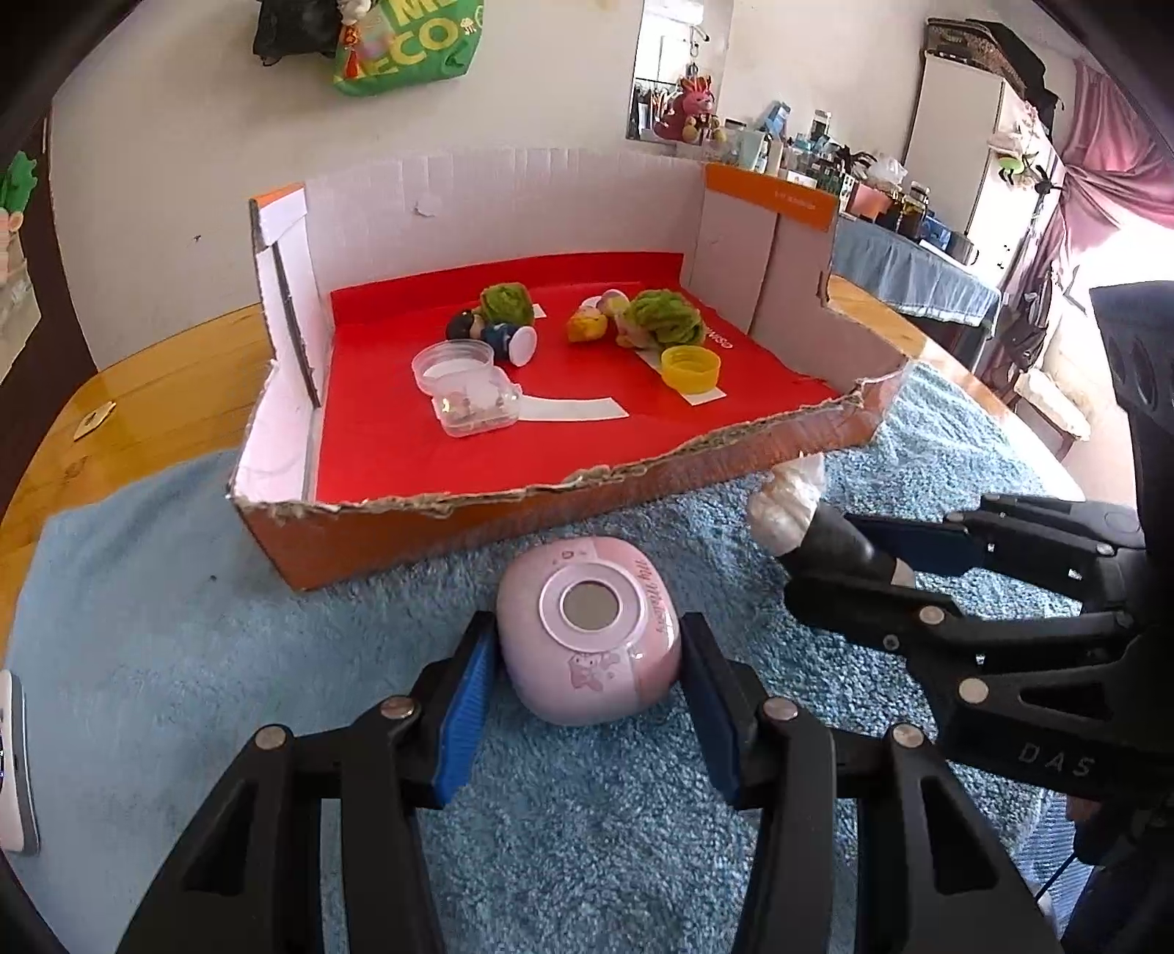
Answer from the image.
Find any box. Give the pixel, then the depth in metres. Not visible? Then just say none.
Answer:
<514, 507>, 0.114 meters
Give the pixel coordinates of a pink case. Not visible? Then just say none.
Answer:
<591, 639>
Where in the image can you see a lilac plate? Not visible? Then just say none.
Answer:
none
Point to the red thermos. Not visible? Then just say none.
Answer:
none
